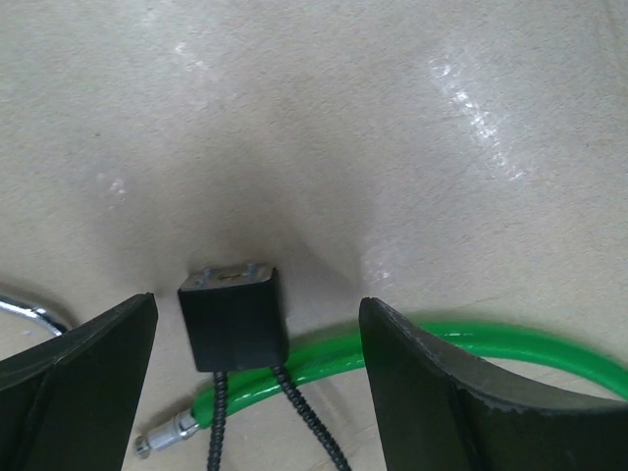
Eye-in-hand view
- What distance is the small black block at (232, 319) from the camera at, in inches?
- 5 inches, roughly.
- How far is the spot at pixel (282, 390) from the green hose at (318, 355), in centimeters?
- Roughly 2 centimeters.
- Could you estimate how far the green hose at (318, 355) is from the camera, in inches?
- The depth is 6 inches.
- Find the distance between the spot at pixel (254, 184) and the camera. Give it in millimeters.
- Its depth is about 142 millimeters.
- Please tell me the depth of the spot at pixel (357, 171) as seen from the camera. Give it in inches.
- It's roughly 6 inches from the lens.
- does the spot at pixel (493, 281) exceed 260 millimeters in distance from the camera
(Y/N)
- N
